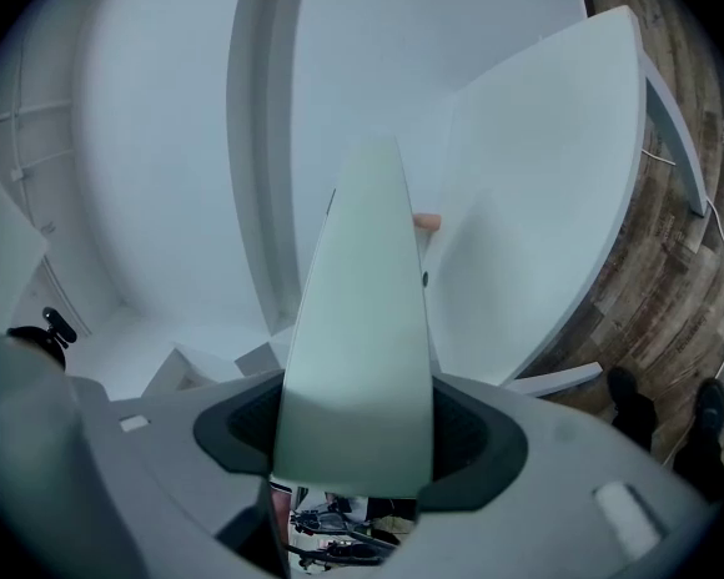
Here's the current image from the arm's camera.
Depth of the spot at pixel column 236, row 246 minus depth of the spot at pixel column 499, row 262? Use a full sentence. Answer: The range offset of the spot at pixel column 236, row 246 beyond the spot at pixel column 499, row 262 is 320 millimeters.
